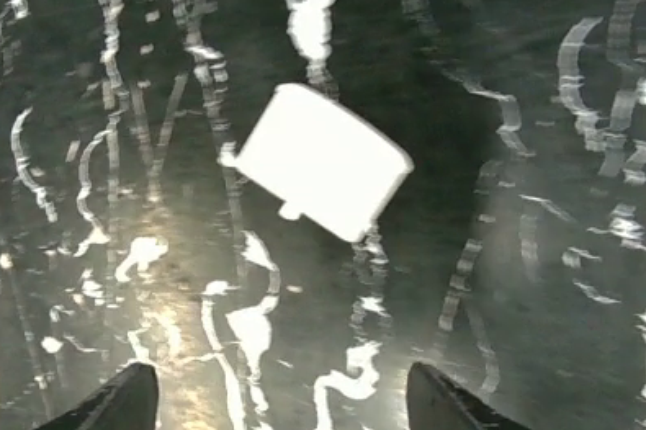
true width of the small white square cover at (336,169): 0.052 metres
